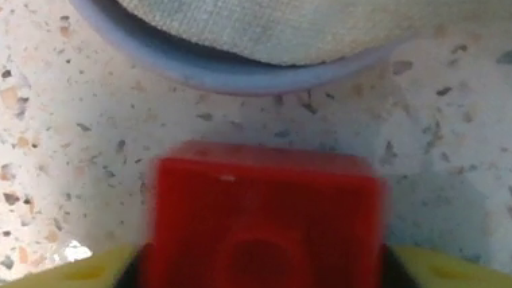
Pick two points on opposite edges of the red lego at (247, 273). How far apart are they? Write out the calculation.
True span ≈ 3.5 cm
Opposite edges: (144, 265), (376, 283)
Span in pixels = √((376 − 144)² + (283 − 265)²) = 233 px
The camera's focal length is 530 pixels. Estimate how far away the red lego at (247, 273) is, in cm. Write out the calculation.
Distance from the camera = focal length × true span ÷ span in pixels = 530 × 3.5 ÷ 233 = 8.0 cm
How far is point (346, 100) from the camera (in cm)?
9.3
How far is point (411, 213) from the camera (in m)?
0.09
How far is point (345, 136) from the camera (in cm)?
9.4
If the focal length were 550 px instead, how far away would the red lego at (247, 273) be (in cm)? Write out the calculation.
Distance from the camera = focal length × true span ÷ span in pixels = 550 × 3.5 ÷ 233 = 8.3 cm
